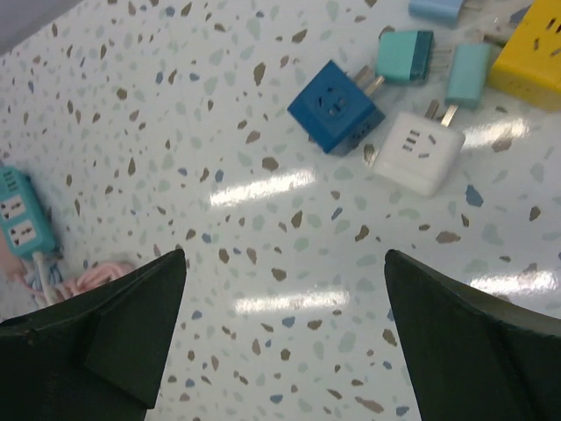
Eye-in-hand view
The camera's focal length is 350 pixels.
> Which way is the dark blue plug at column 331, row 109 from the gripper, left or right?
right
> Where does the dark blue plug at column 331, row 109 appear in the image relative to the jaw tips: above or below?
above
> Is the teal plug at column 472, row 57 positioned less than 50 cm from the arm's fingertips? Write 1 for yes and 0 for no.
1
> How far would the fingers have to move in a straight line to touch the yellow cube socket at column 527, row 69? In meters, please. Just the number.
0.226
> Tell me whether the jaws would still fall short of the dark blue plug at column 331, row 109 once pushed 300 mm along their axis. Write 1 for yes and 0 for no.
0
